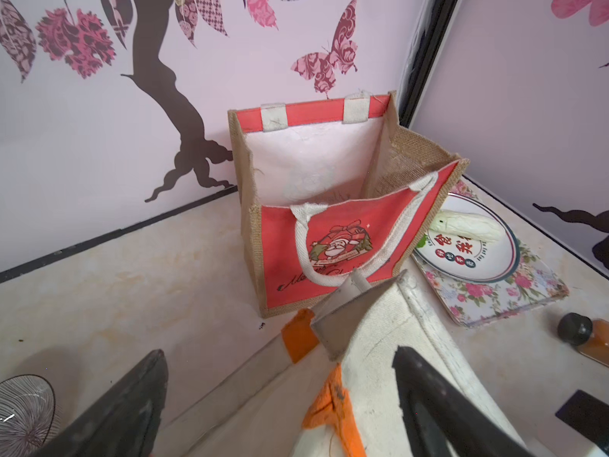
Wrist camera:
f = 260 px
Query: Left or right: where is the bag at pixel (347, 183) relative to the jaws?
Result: Right.
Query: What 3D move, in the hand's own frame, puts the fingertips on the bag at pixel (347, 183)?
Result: Right 132 mm, down 71 mm, forward 397 mm.
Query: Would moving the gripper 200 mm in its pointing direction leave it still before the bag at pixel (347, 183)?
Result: Yes.
